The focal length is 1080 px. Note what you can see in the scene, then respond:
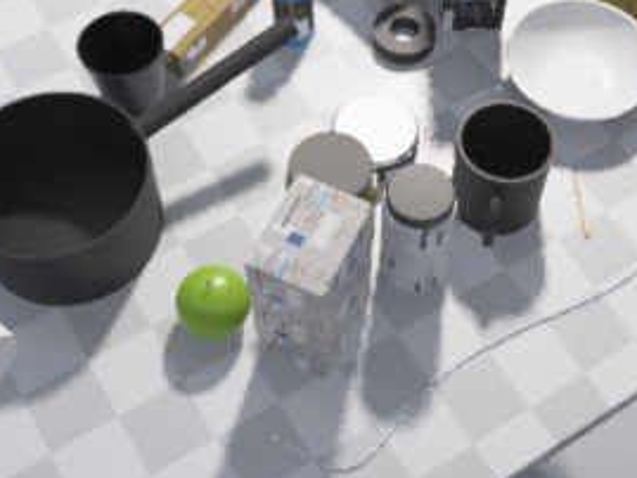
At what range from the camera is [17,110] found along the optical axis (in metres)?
0.987

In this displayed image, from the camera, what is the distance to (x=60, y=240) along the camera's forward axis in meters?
1.014

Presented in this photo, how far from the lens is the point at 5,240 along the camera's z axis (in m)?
1.016

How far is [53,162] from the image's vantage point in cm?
105.6

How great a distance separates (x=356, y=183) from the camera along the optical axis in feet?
2.956

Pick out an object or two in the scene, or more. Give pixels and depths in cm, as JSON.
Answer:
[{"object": "can", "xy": [382, 131], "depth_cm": 102.7}, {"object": "pot", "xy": [74, 183], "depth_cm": 104.3}]

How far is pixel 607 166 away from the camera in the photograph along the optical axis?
3.419 ft

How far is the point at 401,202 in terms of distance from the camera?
87.9cm
